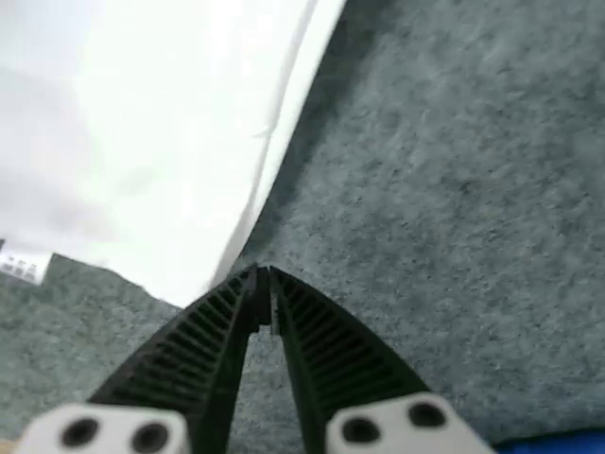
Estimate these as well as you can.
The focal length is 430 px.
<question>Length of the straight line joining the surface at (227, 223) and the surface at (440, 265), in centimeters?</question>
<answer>7.5 cm</answer>
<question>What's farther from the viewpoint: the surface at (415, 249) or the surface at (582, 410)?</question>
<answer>the surface at (582, 410)</answer>
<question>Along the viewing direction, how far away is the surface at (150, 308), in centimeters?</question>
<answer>15.2 cm</answer>
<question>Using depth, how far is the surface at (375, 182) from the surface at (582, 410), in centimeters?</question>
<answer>13.6 cm</answer>
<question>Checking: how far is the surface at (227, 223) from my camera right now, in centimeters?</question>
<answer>14.1 cm</answer>
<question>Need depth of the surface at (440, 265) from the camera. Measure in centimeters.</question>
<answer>15.1 cm</answer>
